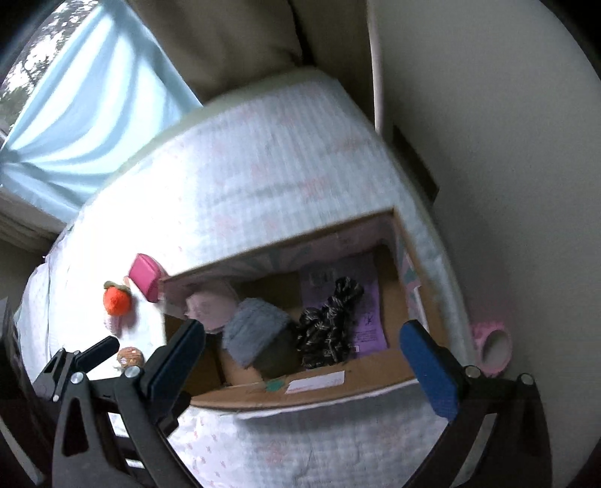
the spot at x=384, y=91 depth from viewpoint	20.7 in
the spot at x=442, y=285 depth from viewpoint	10.5 in
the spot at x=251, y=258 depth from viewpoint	10.3 in
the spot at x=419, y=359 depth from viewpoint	3.4 in
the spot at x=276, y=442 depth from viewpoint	10.4 in
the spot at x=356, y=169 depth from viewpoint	14.1 in
